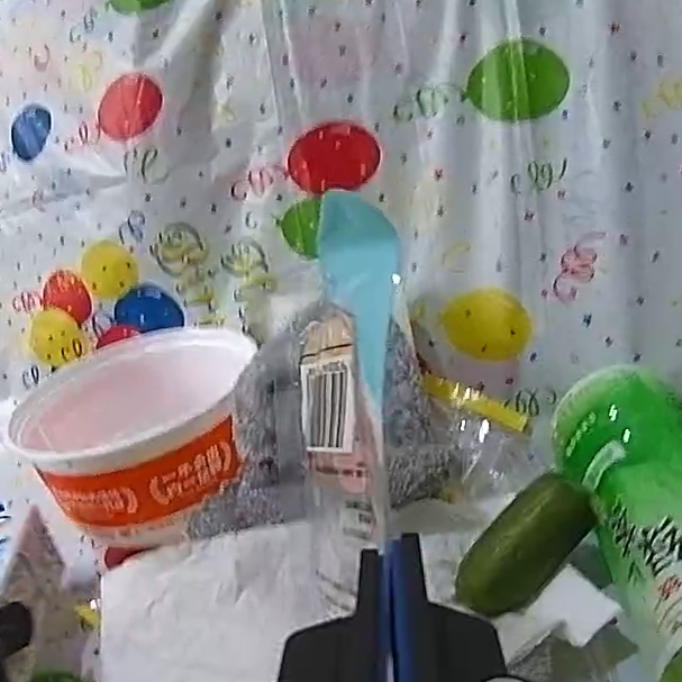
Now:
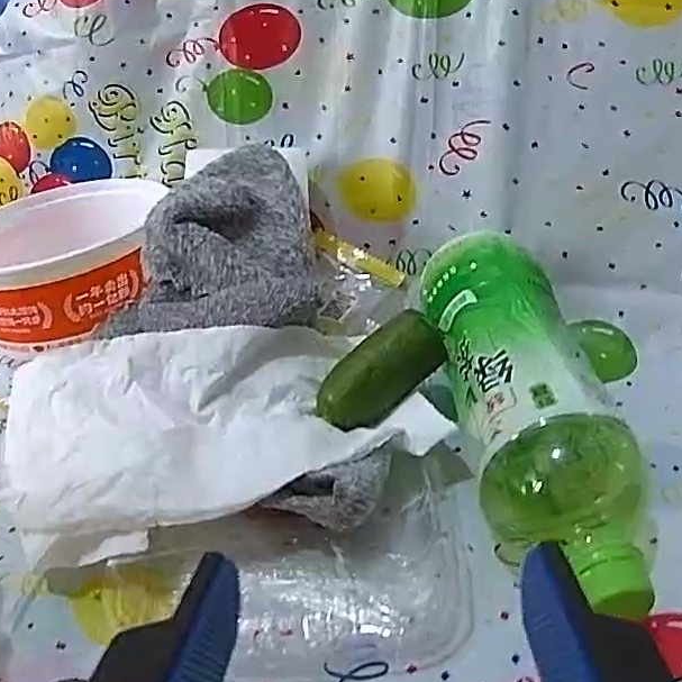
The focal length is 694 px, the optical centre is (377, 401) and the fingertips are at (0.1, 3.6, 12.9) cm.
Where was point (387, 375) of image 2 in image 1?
[534, 554]
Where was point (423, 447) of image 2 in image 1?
[585, 636]
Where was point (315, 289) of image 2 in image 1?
[440, 457]
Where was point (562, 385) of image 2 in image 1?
out of view
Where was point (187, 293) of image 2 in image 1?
[291, 474]
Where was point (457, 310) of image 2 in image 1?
[605, 468]
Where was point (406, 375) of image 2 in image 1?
[554, 550]
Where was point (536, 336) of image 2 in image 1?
out of view
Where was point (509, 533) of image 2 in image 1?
out of view
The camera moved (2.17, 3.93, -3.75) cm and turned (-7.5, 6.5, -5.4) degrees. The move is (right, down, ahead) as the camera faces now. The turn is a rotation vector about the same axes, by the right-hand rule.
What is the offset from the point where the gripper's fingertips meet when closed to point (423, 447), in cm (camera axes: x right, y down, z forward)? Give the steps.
In image 1: (585, 636)
Lens distortion: too large to triangulate
Estimated depth ≈ 28.6 cm
Right of the camera = (x − centre x) × depth / focal length = (423 − 377) × 28.6 / 694 = 1.9 cm
Down from the camera = (y − centre y) × depth / focal length = (447 − 401) × 28.6 / 694 = 1.9 cm
From the fingertips = (right, down, depth) − fingertips = (1.9, 1.9, 28.6) − (0.1, 3.6, 12.9) = (1.8, -1.7, 15.7) cm
If I closed now, would that point be between the fingertips? no
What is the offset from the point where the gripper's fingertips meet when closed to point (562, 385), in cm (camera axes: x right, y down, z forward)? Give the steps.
In image 1: out of view, so can't triangulate
Estimated depth ≈ 25.2 cm
Right of the camera ≈ 6.9 cm
Down from the camera ≈ -0.6 cm
From the fingertips = (right, down, depth) − fingertips = (6.9, -0.6, 25.2) − (0.1, 3.6, 12.9) = (6.8, -4.2, 12.3) cm
If I closed now, would that point be between the fingertips? no
